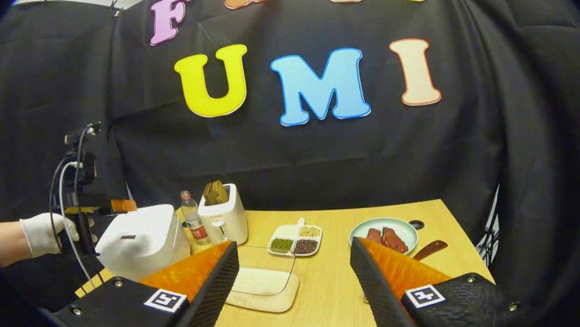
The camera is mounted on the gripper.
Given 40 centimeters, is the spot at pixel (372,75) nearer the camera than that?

no

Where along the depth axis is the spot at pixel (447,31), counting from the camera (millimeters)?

I'd say 599 millimeters.

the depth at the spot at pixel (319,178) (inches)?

Roughly 34.9 inches.

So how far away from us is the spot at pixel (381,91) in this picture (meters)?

The camera is 0.746 meters from the spot at pixel (381,91).

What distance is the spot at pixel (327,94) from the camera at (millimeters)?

789 millimeters or so.

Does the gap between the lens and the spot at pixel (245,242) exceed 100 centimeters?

no

